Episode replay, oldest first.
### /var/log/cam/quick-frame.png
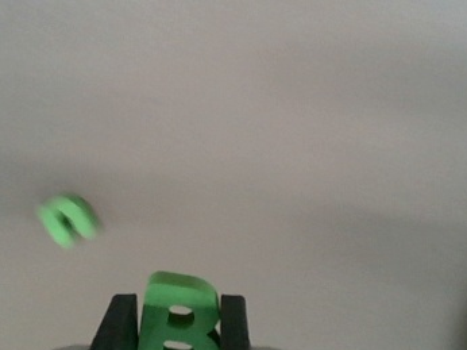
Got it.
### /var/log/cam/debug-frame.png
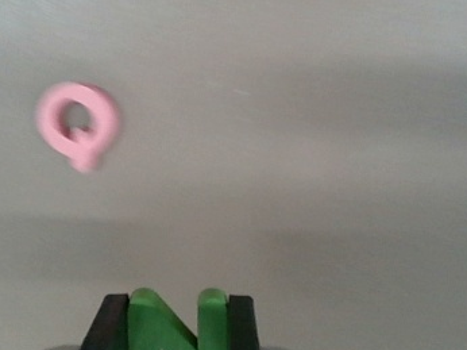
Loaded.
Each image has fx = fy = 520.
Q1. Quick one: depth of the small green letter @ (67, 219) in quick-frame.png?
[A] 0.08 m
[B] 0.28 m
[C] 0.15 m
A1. [B]

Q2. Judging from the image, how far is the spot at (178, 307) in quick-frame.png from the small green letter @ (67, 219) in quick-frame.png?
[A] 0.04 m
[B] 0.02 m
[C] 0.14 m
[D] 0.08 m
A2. [C]

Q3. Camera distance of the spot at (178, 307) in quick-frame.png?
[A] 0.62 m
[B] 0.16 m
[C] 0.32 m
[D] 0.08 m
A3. [B]

